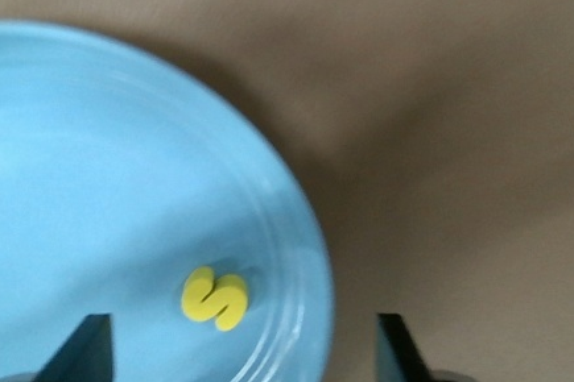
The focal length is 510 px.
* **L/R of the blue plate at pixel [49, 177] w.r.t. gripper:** left
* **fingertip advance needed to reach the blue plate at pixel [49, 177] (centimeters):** 2
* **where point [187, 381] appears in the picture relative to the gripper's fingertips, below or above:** below
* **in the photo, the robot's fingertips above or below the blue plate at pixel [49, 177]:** below
